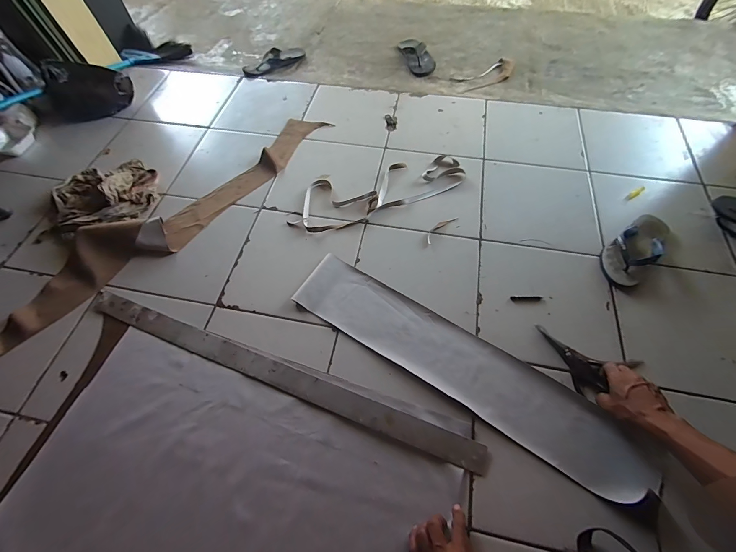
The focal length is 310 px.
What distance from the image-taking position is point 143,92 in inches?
45.19

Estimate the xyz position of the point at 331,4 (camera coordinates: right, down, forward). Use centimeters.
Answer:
(-17.2, -128.2, 148.0)

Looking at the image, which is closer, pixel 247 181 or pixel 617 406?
pixel 617 406

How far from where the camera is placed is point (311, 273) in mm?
767

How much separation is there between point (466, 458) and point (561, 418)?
199mm

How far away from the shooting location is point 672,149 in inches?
36.40

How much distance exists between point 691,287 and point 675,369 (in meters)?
0.195

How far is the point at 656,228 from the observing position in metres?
0.773

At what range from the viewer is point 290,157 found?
3.136 feet

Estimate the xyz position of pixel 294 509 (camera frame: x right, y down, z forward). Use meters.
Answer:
(-0.127, 0.403, 0.542)

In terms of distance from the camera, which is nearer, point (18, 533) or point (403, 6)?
point (18, 533)

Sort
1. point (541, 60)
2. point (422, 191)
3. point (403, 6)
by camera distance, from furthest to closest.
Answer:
1. point (403, 6)
2. point (541, 60)
3. point (422, 191)

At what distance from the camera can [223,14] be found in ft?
4.836

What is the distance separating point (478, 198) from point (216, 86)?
108.9cm

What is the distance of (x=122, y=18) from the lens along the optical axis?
1237mm

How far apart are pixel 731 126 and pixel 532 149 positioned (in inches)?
23.85

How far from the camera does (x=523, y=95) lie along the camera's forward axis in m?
1.109

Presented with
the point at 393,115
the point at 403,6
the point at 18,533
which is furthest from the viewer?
the point at 403,6

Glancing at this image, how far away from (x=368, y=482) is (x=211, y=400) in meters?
0.347

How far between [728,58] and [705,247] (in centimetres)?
104.4

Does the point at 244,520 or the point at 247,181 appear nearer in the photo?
the point at 244,520

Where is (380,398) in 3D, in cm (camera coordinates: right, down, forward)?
(2.5, 24.3, 62.1)

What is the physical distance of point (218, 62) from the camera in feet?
4.115
